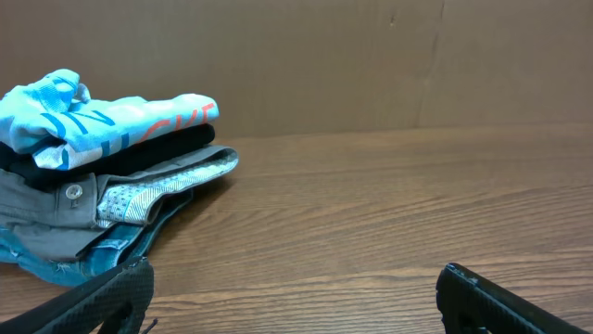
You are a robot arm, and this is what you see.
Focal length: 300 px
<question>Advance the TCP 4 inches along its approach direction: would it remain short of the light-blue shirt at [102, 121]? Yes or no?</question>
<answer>Yes</answer>
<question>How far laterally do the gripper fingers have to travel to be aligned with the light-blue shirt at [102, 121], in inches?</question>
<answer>Left by 7.1 inches</answer>
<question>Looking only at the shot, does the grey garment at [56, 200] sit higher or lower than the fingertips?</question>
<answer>Higher</answer>
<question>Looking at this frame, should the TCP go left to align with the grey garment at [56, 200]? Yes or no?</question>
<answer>Yes</answer>
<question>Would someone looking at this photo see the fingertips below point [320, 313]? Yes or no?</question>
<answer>No</answer>
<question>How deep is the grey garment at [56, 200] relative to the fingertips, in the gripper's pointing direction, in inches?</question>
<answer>6.5 inches</answer>
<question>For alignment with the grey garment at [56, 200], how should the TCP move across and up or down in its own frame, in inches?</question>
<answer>Left by 8.9 inches, down by 3.1 inches</answer>
